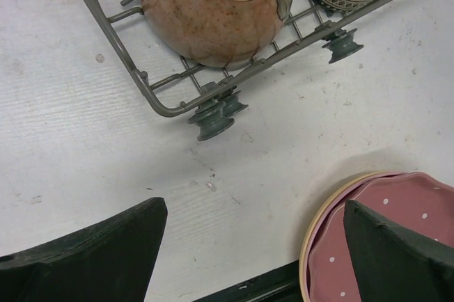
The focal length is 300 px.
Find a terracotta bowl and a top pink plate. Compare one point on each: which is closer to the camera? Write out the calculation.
Terracotta bowl: pixel (217, 31), depth ≈ 21.8 cm
Top pink plate: pixel (416, 201), depth ≈ 32.6 cm
Compare the depths: 21.8 < 32.6
Closer to the camera: terracotta bowl
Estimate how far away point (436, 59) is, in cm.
37.1
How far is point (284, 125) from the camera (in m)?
0.312
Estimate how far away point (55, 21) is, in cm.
23.4
